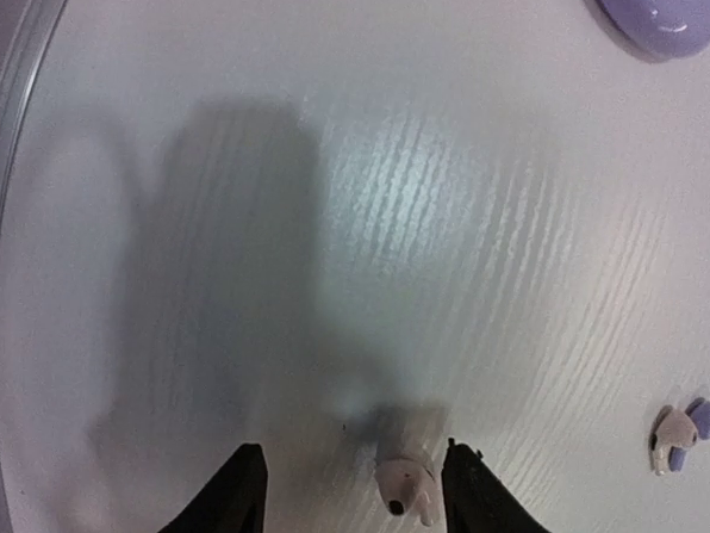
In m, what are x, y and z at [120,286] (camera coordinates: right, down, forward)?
(-0.061, 0.006, 0.094)

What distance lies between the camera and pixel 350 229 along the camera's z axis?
96 millimetres

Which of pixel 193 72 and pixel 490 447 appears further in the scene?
pixel 490 447

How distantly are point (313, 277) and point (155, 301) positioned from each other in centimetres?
4.2

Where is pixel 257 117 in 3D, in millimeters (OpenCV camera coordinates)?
(-23, -35, 89)

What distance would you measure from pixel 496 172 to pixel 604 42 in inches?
2.23

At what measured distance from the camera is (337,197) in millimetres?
94

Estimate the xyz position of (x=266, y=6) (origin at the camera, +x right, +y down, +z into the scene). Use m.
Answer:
(-0.022, -0.064, 0.084)

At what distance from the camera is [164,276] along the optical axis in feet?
0.310

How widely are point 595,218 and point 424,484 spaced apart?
0.296 feet

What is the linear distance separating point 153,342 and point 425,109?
0.300 feet

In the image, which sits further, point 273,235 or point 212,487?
point 273,235

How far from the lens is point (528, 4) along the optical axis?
0.289ft

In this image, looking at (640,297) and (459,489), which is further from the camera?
(640,297)

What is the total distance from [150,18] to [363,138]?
0.065 m

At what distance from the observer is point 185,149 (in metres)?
0.089

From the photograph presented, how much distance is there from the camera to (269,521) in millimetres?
110

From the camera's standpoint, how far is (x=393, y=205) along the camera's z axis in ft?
0.313

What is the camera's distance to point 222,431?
0.338ft

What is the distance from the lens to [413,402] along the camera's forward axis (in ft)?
0.344

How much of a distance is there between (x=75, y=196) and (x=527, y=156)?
0.119 m
